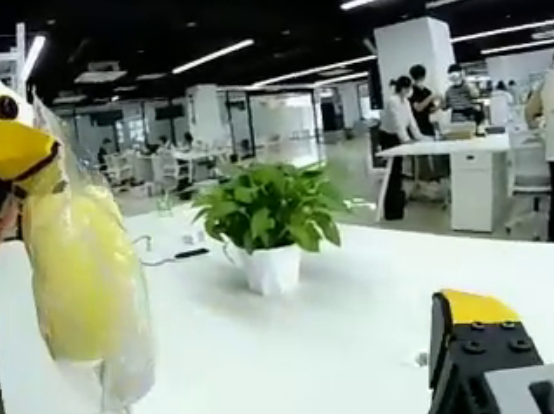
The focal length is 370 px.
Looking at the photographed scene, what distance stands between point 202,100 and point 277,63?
1348 mm

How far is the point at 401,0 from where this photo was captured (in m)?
4.424

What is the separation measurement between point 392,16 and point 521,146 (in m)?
3.556

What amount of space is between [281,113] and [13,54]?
14.766 feet

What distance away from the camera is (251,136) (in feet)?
18.658

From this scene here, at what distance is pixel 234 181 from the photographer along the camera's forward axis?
2.760ft

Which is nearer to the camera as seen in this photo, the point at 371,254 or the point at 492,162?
the point at 371,254

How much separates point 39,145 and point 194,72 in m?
5.807

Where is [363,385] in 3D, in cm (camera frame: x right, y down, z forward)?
(14.6, 28.9, 53.1)

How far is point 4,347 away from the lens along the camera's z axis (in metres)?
0.603

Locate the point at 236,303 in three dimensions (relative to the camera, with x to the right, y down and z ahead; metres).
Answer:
(-0.091, 0.234, 0.859)

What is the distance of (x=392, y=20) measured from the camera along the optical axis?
5.205 m

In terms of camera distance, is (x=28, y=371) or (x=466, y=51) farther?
(x=466, y=51)

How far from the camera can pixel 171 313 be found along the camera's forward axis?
0.816 metres

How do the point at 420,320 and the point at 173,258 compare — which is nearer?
the point at 420,320

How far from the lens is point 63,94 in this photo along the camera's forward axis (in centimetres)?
483.1

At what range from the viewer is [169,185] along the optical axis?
5.832m

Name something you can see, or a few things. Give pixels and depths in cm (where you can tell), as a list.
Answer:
- potted plant (263, 221): 75.5 cm
- clear bag (86, 286)
